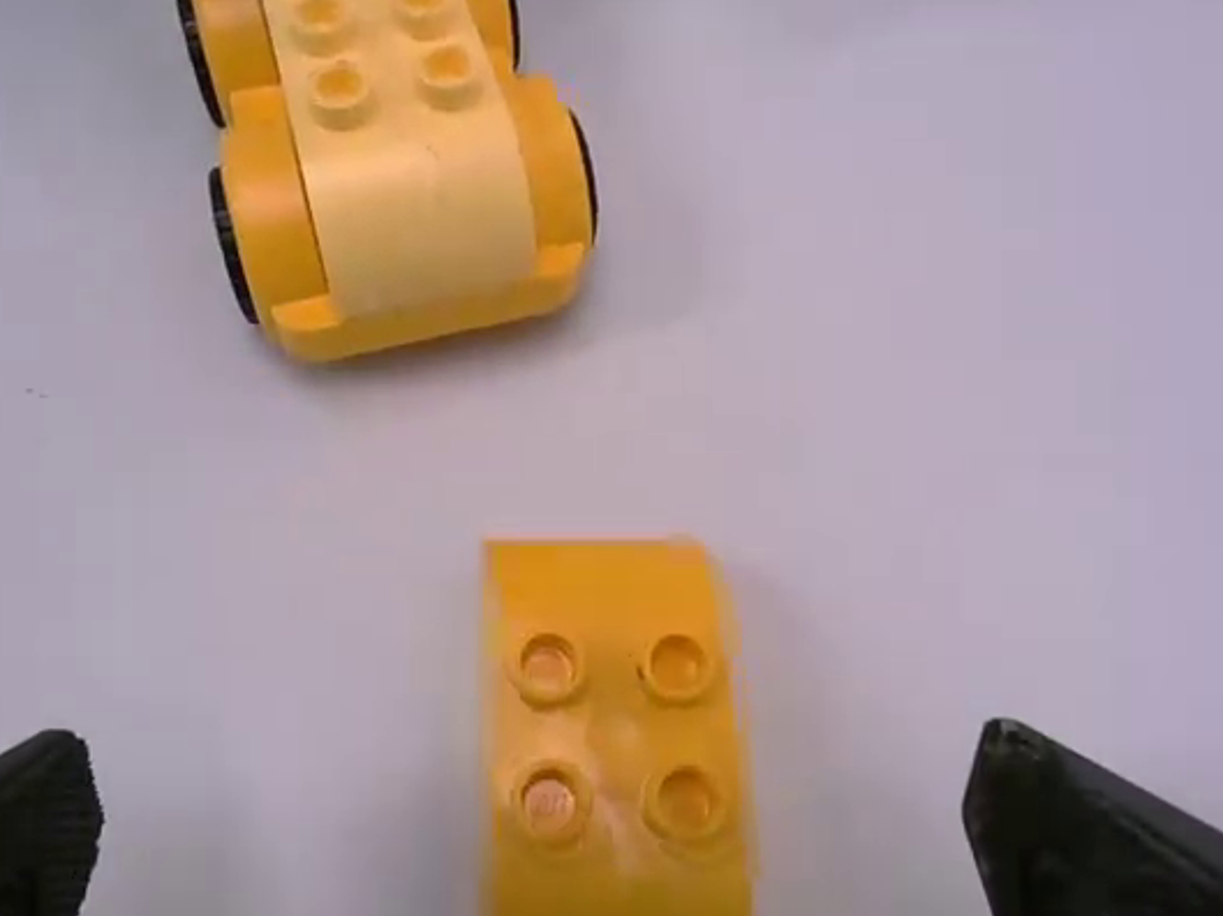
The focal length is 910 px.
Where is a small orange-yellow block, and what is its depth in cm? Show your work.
Pixel: (613, 808)
Edge pixels: (486, 764), (745, 764)
Span in pixels = 745 - 486 = 259 px
Real span ~ 3.0 cm
Depth = focal length * real span / span in pixels = 910 * 3.0 / 259 = 10.5 cm
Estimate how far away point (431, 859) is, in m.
0.126
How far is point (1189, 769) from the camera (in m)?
0.135
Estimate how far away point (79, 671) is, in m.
0.135
